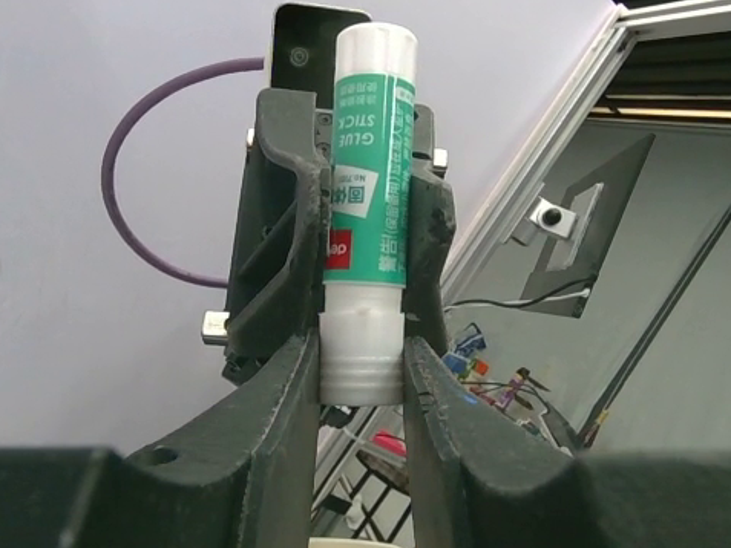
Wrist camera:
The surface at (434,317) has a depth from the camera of 0.161m.
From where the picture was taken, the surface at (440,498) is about 0.073m away.
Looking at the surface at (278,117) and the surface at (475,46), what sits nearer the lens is the surface at (278,117).
